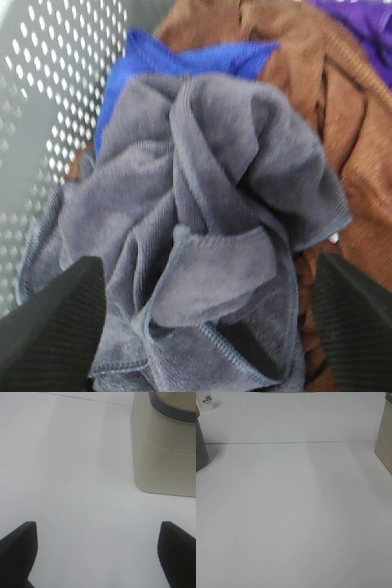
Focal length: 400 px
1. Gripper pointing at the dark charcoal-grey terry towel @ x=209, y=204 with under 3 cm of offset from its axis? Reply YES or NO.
YES.
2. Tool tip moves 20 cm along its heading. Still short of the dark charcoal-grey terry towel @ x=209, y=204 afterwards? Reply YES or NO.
NO.
